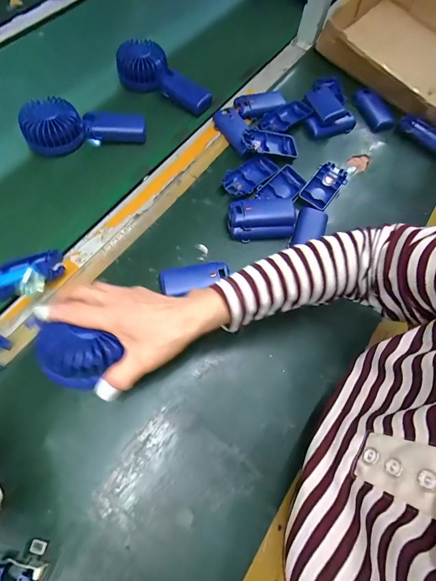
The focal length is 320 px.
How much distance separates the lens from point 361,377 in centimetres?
30.0

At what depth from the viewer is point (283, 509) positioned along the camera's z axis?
33.9 cm

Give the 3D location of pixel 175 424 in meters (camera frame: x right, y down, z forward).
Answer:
(-0.047, 0.150, 0.359)

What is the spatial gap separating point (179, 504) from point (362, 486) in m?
0.192

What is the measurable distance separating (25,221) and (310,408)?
53.6 centimetres

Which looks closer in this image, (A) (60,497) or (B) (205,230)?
(A) (60,497)

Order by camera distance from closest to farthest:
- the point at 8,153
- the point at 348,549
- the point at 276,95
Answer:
the point at 348,549
the point at 8,153
the point at 276,95

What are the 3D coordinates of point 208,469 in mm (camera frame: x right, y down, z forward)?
(-10, 193, 346)

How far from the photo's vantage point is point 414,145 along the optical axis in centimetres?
59.3

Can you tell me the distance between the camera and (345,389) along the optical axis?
0.305m

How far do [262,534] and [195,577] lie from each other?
7.5 centimetres

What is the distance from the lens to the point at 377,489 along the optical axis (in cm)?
22.3

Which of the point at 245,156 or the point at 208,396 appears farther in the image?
the point at 245,156

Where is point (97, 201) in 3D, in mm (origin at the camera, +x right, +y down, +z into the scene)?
(-219, -162, 583)

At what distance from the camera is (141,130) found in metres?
0.510

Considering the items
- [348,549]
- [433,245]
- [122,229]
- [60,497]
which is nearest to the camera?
[348,549]

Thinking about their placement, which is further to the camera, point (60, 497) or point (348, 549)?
point (60, 497)

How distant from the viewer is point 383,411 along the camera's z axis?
0.854 ft

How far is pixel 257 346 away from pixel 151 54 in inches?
21.13

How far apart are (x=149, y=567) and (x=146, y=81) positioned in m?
0.691

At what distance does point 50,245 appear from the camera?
57.6cm

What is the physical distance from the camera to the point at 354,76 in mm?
688

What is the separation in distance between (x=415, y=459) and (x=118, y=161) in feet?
1.860
